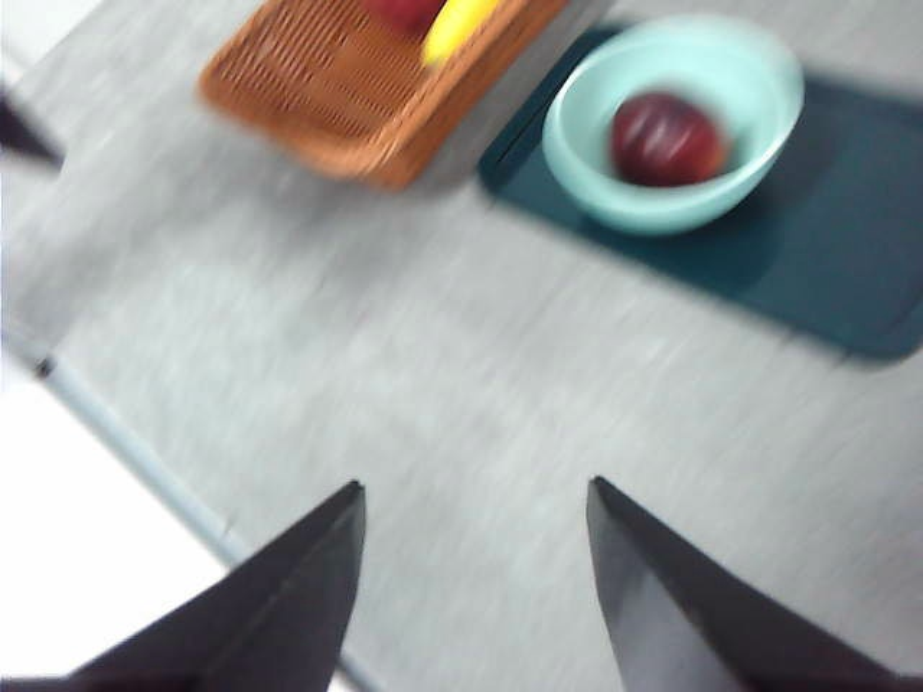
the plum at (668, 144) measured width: 56 mm.
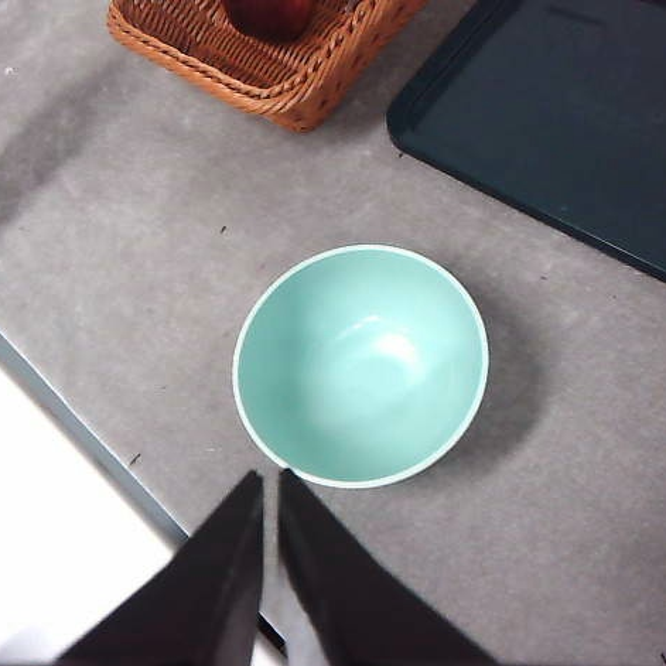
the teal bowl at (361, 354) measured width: 125 mm.
